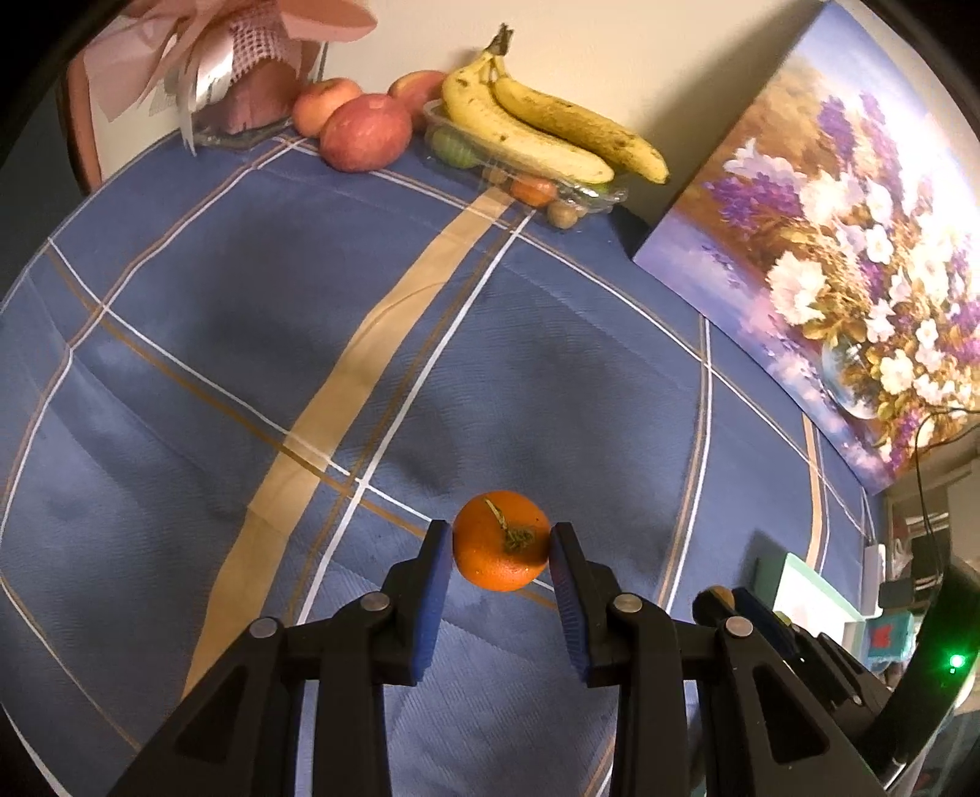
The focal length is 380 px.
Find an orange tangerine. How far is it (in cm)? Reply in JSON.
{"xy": [501, 540], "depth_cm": 11.9}
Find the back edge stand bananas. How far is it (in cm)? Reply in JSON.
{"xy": [539, 129], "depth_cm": 25.3}
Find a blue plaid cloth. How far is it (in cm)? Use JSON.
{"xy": [307, 307], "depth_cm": 19.1}
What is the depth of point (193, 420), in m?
0.15
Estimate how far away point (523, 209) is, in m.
0.29
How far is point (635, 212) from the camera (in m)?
0.36
